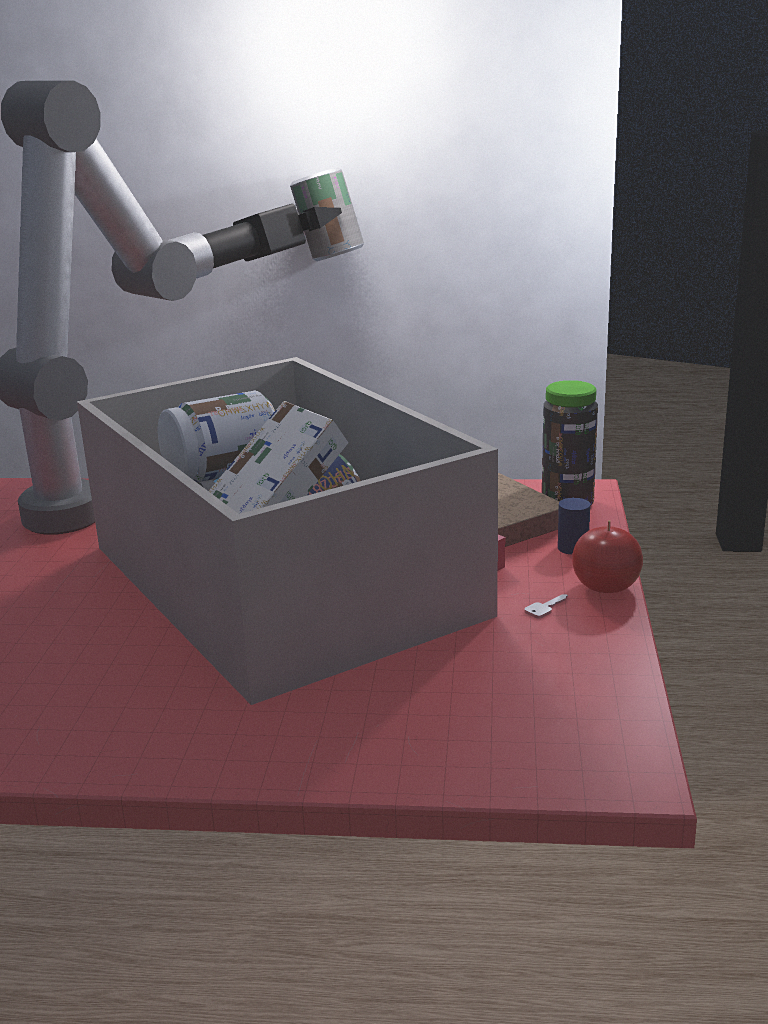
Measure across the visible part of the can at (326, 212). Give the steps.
True span ≈ 10.7 cm
Opposite edges: (315, 174), (339, 254)
Span in the image = sqrt((339 - 315)^2 + (254 - 174)^2) = 84 px
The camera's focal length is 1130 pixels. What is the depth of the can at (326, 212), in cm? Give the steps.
Depth = focal length * true span / span in the image = 1130 * 10.7 / 84 = 143.9 cm
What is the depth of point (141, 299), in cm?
167.4
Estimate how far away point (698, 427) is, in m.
3.756
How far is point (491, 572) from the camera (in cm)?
105.5
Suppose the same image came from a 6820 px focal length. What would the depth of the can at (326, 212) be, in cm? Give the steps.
Depth = focal length * true span / span in the image = 6820 * 10.7 / 84 = 868.7 cm
